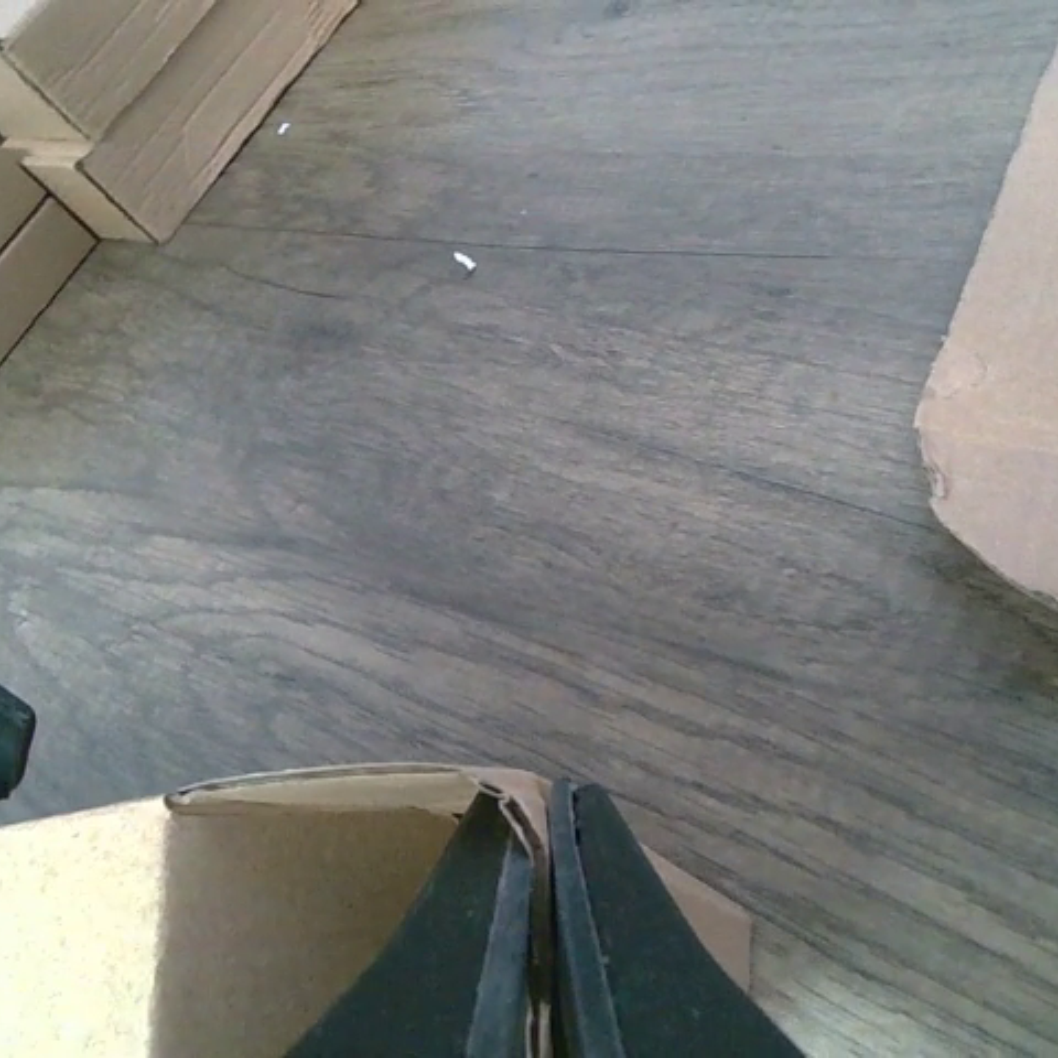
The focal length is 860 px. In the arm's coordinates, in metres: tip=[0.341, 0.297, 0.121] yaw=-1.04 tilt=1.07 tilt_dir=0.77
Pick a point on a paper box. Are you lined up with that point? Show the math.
Paper box: at (1054, 483)
Where the gripper would land if lowered straight down: (539, 839)
Error right in the image: about 0.083 m
Error up in the image: about 0.089 m
Image right, in the arm's axes = (cos(yaw), sin(yaw)) = (cos(-1.04), sin(-1.04)) = (0.506, -0.862)
Image up, in the arm's axes = (-sin(yaw), cos(yaw)) = (0.862, 0.506)
Move = error right * image right + error up * image up = 0.083 * (0.506, -0.862) + 0.089 * (0.862, 0.506) = (0.119, -0.027) m
New position = tip + move = (0.341, 0.297) + (0.119, -0.027) = (0.460, 0.270) m
Distance to move = sqrt(0.119^2 + (-0.027)^2) = 0.122 m
Lined up (within 0.02 m)? 0.122 >= 0.02, so no
